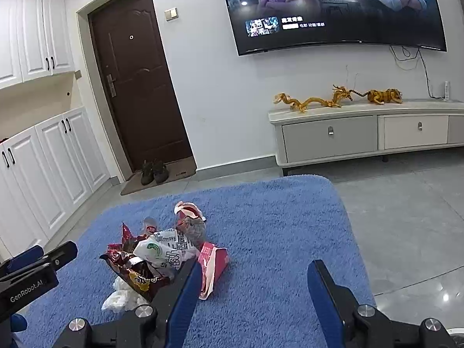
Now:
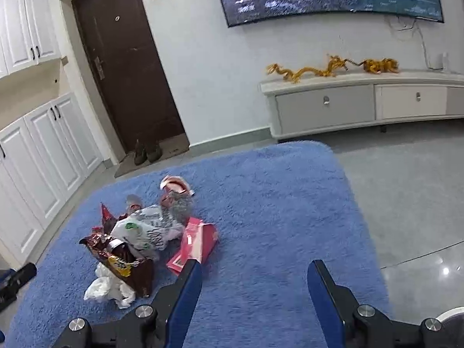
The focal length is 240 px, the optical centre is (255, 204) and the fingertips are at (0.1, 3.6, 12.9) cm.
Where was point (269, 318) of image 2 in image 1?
[273, 331]
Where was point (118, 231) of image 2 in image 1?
[139, 251]
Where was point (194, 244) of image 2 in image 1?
[208, 266]
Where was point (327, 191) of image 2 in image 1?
[328, 222]
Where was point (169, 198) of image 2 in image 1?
[185, 224]
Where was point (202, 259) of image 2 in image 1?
[214, 279]
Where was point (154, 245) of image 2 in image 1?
[171, 265]
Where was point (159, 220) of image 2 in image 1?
[175, 242]
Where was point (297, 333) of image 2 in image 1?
[298, 343]
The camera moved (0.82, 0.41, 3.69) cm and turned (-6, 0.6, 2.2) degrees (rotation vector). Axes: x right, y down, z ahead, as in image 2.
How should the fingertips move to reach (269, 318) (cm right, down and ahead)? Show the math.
Match in image 1: (273, 331)
Lens distortion: too large to triangulate
Depth by eye ≈ 19.4 cm
Right of the camera ≈ 1.3 cm
Down from the camera ≈ 10.0 cm
From the fingertips = (right, down, depth) - fingertips = (1.3, 10.0, 19.4) - (0.1, 3.6, 12.9) = (1.2, 6.4, 6.5) cm
Would the fingertips close on that exact spot? no
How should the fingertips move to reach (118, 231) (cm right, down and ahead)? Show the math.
Match in image 1: (139, 251)
Lens distortion: too large to triangulate
Depth by eye ≈ 23.1 cm
Right of the camera ≈ -15.0 cm
Down from the camera ≈ 3.0 cm
From the fingertips = (right, down, depth) - fingertips = (-15.0, 3.0, 23.1) - (0.1, 3.6, 12.9) = (-15.1, -0.6, 10.2) cm
Would the fingertips close on that exact spot? no
